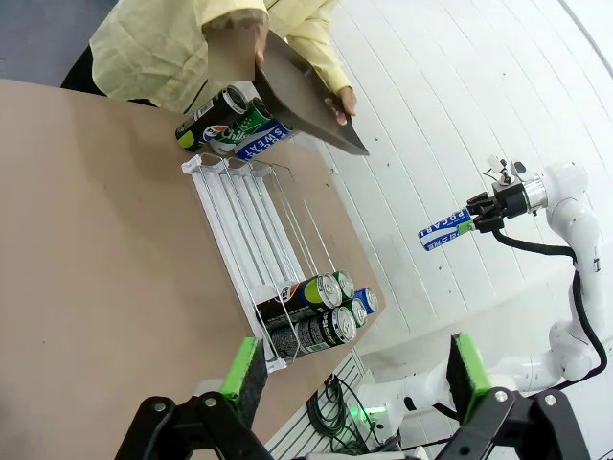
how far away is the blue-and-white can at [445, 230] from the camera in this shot About 0.76 m from the camera.
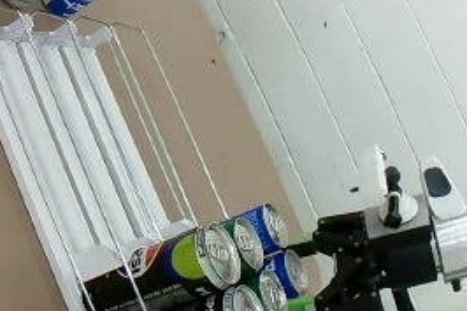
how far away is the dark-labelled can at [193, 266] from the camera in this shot About 0.49 m from the camera.
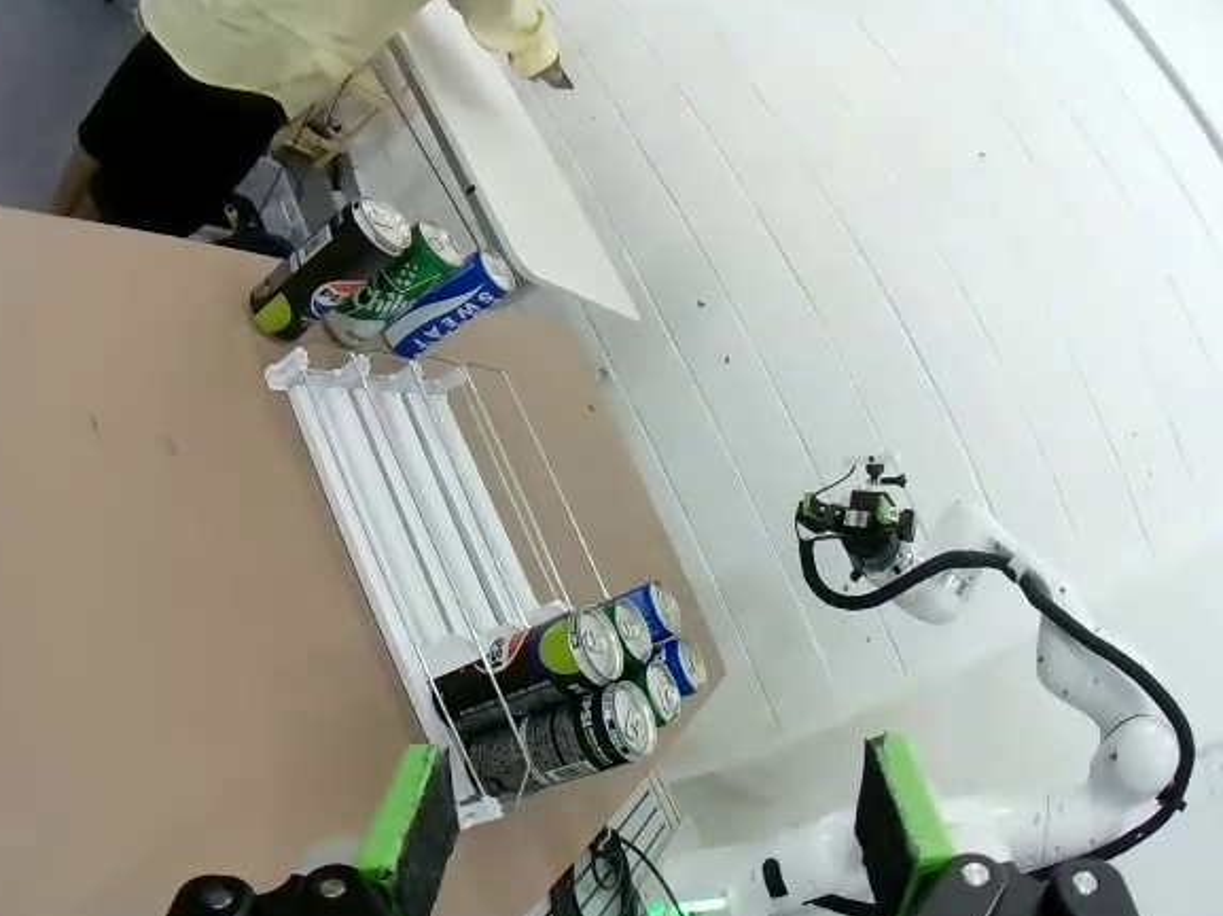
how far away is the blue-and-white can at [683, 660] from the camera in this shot About 0.64 m from the camera.
